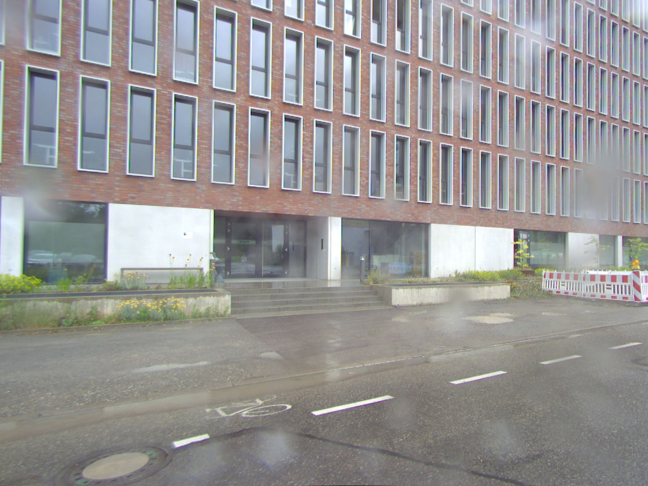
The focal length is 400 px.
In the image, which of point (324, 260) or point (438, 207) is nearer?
point (324, 260)

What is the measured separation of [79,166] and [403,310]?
11.3 metres

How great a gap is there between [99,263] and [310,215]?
8.45 m

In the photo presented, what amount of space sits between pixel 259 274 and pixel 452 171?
10.8m

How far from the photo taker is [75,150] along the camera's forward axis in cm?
1341

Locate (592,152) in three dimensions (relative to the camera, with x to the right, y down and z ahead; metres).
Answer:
(17.54, -5.70, 24.90)

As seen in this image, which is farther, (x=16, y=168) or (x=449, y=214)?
(x=449, y=214)

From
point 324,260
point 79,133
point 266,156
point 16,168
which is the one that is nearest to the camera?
point 16,168

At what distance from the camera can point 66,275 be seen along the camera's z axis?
43.9 ft

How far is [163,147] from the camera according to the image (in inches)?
566

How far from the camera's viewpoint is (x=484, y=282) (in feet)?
48.5

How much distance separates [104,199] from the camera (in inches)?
536

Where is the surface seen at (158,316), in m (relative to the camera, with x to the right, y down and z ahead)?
(-3.82, 1.66, 9.60)

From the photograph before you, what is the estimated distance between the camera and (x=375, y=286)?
13703 mm

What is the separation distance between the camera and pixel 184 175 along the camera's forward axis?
14.5 meters

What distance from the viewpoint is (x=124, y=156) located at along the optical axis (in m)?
14.1

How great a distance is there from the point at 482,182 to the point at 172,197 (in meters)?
15.5

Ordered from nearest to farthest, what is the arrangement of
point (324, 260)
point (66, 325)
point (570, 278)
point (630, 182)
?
point (66, 325), point (324, 260), point (570, 278), point (630, 182)

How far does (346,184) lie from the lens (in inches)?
702

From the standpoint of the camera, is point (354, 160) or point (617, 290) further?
point (354, 160)

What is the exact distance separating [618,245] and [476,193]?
13.7 metres

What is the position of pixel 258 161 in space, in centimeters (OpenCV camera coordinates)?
(-256, -310, 1605)

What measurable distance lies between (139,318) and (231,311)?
7.42ft
